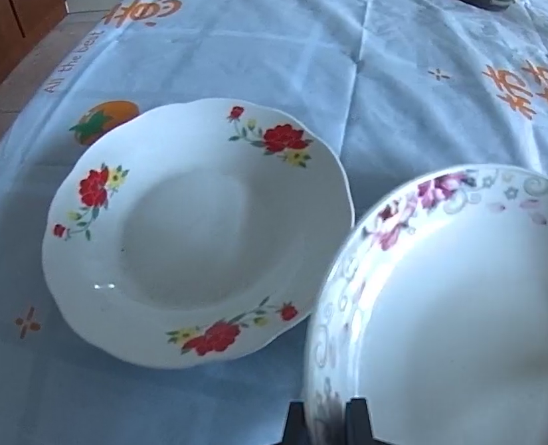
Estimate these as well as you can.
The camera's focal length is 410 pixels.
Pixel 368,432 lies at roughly 9 centimeters from the camera.
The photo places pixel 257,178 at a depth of 26 centimeters.
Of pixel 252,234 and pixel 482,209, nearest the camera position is pixel 482,209.
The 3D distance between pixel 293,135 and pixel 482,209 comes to 14 centimeters.
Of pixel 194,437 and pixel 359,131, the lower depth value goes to pixel 194,437.
